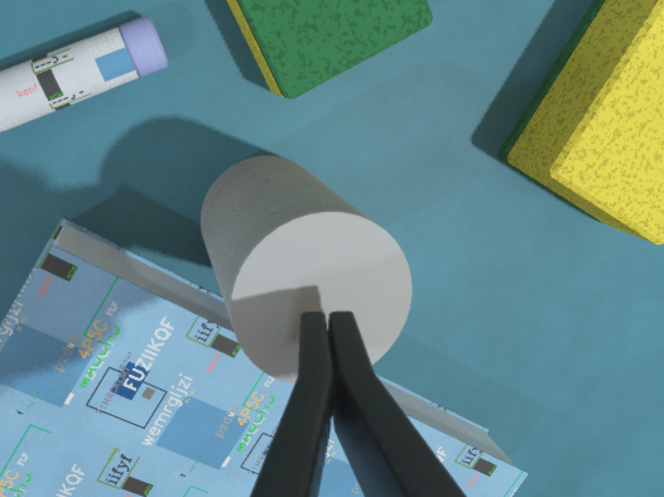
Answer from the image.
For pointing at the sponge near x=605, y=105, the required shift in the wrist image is up.
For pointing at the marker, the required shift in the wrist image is up.
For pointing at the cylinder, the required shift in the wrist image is up.
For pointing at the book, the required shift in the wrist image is down.
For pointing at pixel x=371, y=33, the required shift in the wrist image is up.
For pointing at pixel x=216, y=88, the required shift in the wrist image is up.
